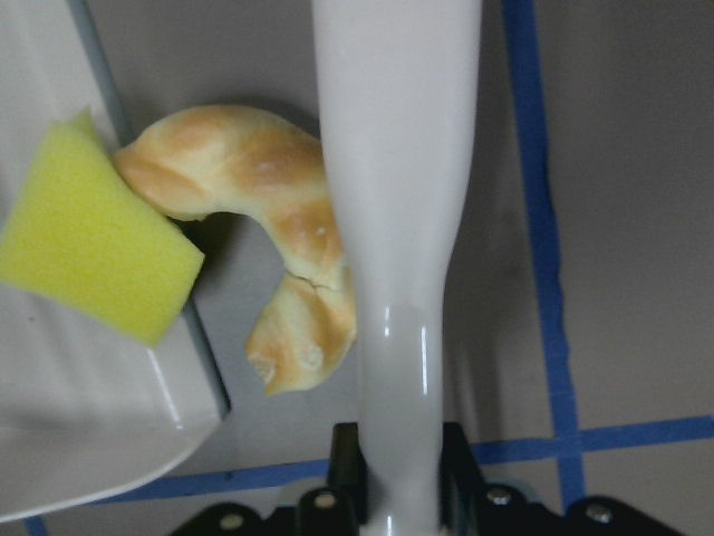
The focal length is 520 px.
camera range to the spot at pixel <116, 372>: 20.7cm
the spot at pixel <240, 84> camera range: 17.8cm
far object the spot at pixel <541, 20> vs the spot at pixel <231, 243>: The spot at pixel <231, 243>
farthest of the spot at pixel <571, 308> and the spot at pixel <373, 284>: The spot at pixel <571, 308>
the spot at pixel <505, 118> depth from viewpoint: 17.4cm
